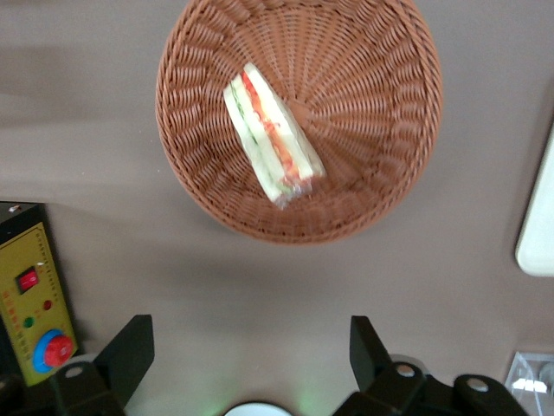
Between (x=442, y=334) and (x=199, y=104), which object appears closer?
(x=199, y=104)

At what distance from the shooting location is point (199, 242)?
1.554 ft

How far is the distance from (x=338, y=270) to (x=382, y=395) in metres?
0.392

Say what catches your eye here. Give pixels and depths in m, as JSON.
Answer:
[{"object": "cream tray", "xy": [538, 217], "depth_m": 0.424}, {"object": "sandwich", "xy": [270, 133], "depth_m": 0.316}, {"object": "round reddish-brown wicker basket", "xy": [381, 182], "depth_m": 0.386}]

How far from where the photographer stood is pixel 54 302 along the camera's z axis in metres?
0.490

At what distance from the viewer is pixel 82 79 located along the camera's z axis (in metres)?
0.398

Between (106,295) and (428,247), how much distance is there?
0.485 m

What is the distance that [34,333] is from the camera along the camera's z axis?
45.2cm

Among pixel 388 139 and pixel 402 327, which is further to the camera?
pixel 402 327

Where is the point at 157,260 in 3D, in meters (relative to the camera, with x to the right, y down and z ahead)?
(-0.179, 0.070, 0.490)

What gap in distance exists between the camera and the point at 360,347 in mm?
126

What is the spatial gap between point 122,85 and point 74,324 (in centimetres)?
39.8

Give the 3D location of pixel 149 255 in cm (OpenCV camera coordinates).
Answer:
(-18.9, 6.2, 48.8)

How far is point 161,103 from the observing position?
35.3cm

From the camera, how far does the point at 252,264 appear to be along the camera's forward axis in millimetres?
482

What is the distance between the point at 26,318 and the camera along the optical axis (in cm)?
43.8

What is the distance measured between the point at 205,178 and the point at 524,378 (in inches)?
22.61

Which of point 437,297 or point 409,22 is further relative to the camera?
point 437,297
